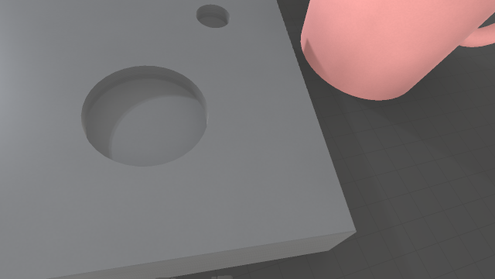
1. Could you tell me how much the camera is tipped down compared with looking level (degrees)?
57 degrees
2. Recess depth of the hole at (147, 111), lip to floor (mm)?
8 millimeters
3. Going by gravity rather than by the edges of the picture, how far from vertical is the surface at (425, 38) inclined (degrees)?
5 degrees
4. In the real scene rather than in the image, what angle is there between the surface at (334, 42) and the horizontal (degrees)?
85 degrees
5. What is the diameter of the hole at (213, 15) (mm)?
17 millimeters
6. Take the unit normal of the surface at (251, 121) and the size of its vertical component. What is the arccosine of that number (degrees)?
0 degrees
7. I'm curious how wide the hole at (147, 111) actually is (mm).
47 millimeters
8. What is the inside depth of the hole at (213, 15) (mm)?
8 millimeters
